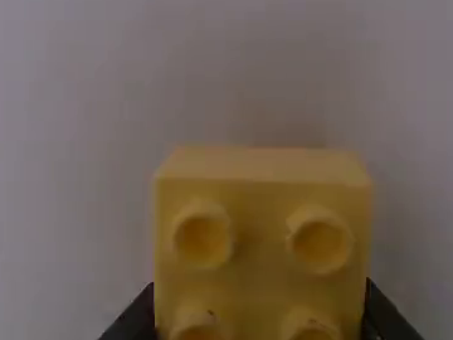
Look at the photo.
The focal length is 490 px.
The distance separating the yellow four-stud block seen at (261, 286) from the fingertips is 2.5 centimeters.
